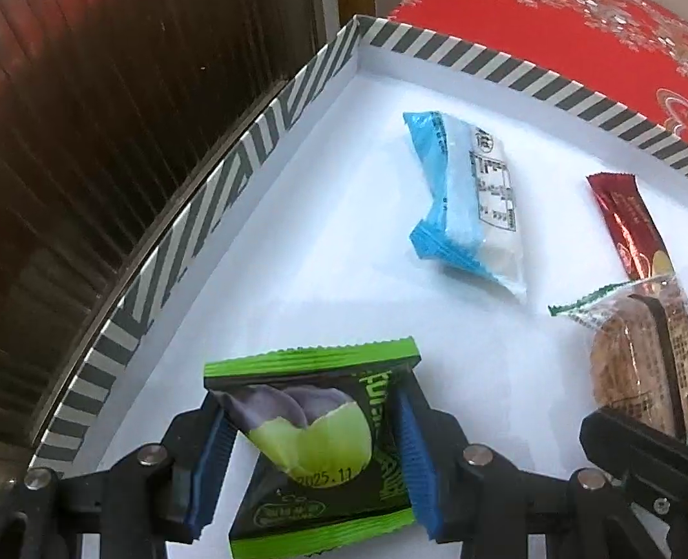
depth of the spot at pixel x=457, y=137
Answer in cm.
14.3 cm
The spot at pixel x=112, y=99 and the spot at pixel x=451, y=160: distance? Answer in cm.
31.7 cm
How far into the scene is the spot at pixel x=338, y=393, counting from the camera? Answer in cm.
9.7 cm
